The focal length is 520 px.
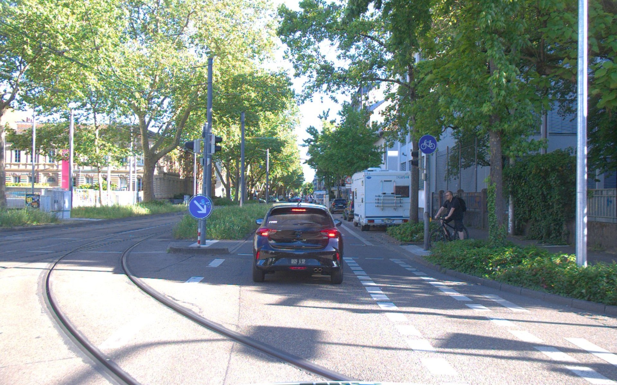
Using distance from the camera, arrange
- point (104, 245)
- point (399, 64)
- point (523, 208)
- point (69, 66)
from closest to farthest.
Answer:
point (399, 64) → point (104, 245) → point (523, 208) → point (69, 66)

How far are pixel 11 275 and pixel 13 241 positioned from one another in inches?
341

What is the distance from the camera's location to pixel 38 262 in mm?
12303

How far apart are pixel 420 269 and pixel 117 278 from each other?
22.4 ft

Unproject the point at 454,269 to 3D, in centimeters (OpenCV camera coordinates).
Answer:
(315, 170, 1157)

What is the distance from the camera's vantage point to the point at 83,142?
114ft

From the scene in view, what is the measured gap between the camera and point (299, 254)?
8.80 m

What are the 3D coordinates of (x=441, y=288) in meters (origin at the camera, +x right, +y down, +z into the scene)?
(2.38, 1.76, 9.66)

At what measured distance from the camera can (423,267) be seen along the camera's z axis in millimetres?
12861

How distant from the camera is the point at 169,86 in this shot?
130ft

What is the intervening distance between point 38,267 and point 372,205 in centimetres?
1556

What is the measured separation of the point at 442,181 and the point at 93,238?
23310mm

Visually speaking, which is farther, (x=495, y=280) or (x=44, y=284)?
(x=495, y=280)

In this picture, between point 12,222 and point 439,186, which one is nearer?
point 12,222

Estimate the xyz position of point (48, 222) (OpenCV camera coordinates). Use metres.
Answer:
(-12.87, 1.54, 25.17)

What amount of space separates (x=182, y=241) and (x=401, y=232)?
816 centimetres

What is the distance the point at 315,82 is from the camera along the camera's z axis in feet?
78.0

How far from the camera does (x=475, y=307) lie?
7.82 m

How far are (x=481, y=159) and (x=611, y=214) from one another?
16732mm

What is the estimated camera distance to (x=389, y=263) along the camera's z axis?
13440 mm

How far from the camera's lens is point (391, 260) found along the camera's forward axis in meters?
14.3

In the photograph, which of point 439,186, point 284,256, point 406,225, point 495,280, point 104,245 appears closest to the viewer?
point 284,256
